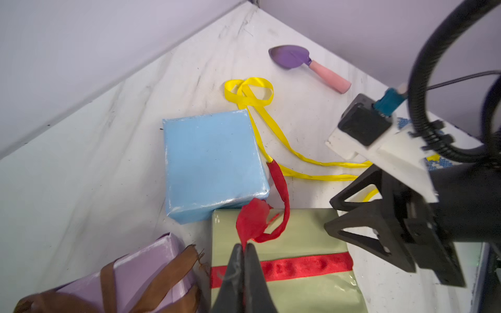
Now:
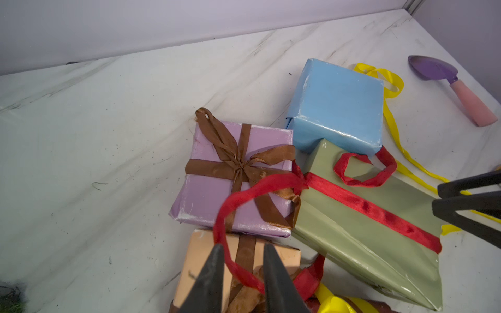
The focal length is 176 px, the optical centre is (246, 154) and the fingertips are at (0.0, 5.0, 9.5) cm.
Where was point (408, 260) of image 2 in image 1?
[332, 300]
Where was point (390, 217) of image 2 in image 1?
[303, 262]
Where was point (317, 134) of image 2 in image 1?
[204, 211]
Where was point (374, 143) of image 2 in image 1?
[261, 192]
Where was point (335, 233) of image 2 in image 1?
out of view
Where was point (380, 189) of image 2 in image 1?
[285, 234]
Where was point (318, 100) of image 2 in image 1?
[187, 174]
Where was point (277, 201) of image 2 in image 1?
out of view
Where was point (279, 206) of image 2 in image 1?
out of view
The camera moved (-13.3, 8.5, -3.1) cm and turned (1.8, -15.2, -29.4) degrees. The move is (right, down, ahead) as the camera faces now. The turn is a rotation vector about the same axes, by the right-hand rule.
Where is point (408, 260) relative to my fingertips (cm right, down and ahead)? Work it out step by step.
Same point in image 1: (332, 300)
Lens distortion: small
Without the rotation = (332, 300) rotated by (-1.8, 15.2, 29.4) degrees = (296, 367)
Parallax in x = 296 − 408 = -112 px
Pixels from centre = 296 − 246 = 50 px
Depth = (focal length × move right − pixels from centre × move ahead) / parallax = (176 × (-13.3) − 50 × (-3.1)) / (-112) = (-2340.8 − (-155)) / (-112) = -2185.8 / (-112) = 19.5 cm
Right of the camera ≈ 18.0 cm
Down from the camera ≈ 11.1 cm
From the fingertips = (right, down, depth) − fingertips = (18.0, 11.1, 19.5) − (0.0, 5.0, 9.5) = (18.0, 6.1, 10.0) cm
Would the fingertips close on that exact spot? no
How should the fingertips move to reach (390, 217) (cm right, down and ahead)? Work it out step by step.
Same point in image 1: (303, 262)
Lens distortion: small
Without the rotation = (303, 262) rotated by (-1.8, 15.2, 29.4) degrees = (288, 307)
Parallax in x = 288 − 390 = -102 px
Pixels from centre = 288 − 246 = 42 px
Depth = (focal length × move right − pixels from centre × move ahead) / parallax = (176 × (-13.3) − 42 × (-3.1)) / (-102) = (-2340.8 − (-130.2)) / (-102) = -2210.6 / (-102) = 21.7 cm
Right of the camera ≈ 17.8 cm
Down from the camera ≈ 7.3 cm
From the fingertips = (right, down, depth) − fingertips = (17.8, 7.3, 21.7) − (0.0, 5.0, 9.5) = (17.8, 2.3, 12.2) cm
Would the fingertips close on that exact spot? no
